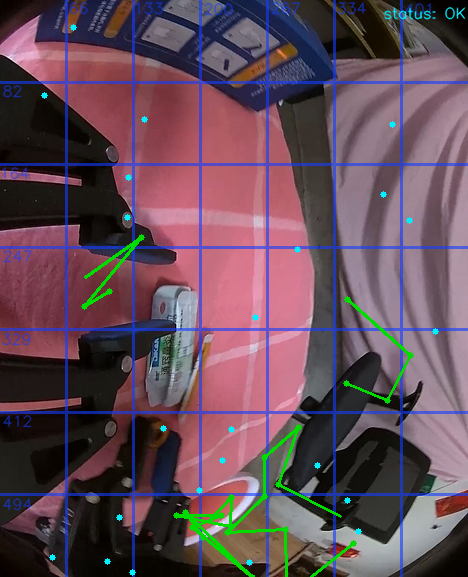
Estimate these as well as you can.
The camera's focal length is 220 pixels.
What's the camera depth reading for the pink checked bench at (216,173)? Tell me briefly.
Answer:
About 13cm from the camera.
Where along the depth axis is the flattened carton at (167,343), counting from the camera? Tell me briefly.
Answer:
Close to 13cm.
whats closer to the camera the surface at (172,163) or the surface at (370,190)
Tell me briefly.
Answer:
Looks like the surface at (172,163).
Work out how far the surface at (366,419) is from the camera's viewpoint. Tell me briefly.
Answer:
I'd estimate 76cm.
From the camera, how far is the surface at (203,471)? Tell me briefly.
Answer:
Maybe 18cm.
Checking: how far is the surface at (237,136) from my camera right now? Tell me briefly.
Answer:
Its depth is about 13cm.
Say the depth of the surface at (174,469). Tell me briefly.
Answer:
Depth: 12cm.
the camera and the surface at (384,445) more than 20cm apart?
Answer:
yes
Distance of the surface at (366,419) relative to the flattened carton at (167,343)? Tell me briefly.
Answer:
112cm
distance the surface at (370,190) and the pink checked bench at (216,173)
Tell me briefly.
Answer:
Roughly 80cm in a straight line.
